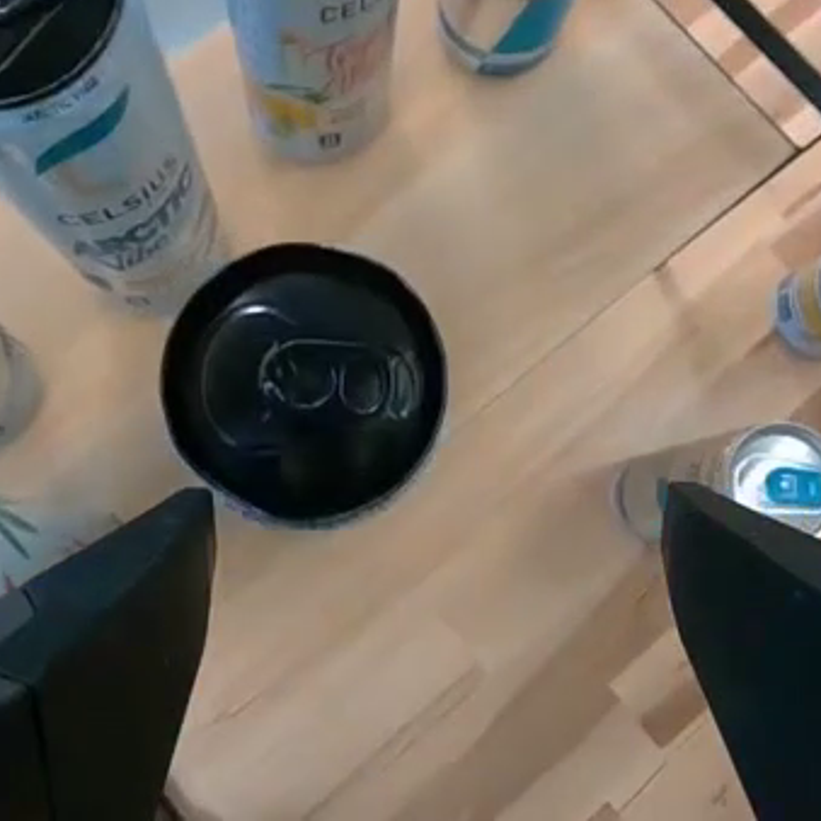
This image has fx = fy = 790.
| gripper lateral delta to the black-topped can at (303,388) (inches; positive means right) | -0.8 |
| approach-axis distance from the jaw tips to the black-topped can at (303,388) (inches) | 1.6 |
